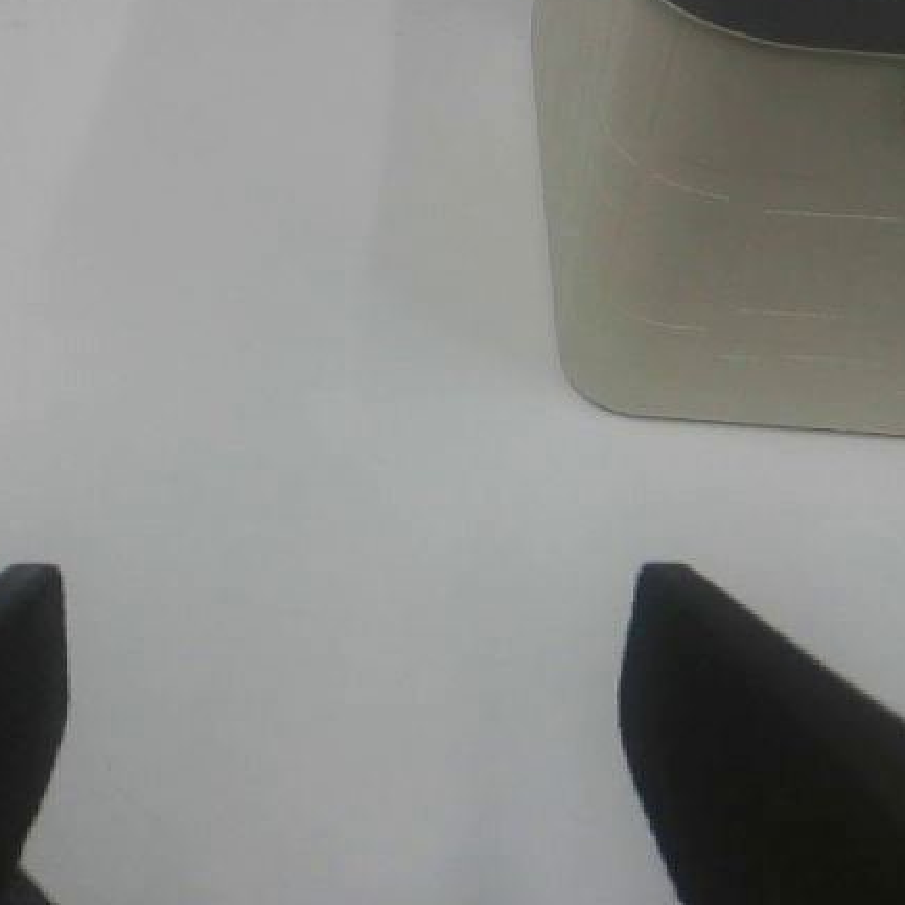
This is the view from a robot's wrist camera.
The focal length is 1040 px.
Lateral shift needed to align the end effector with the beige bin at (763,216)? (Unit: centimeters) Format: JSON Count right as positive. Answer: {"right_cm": 13.8}
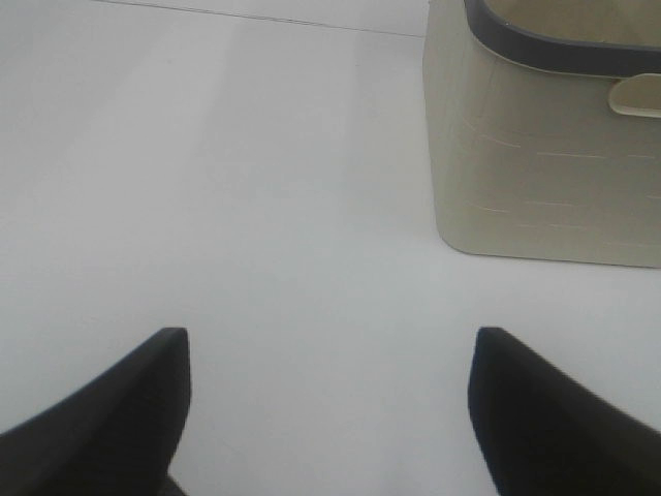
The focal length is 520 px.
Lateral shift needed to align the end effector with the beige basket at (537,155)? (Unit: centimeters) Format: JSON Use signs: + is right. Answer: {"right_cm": 13.8}
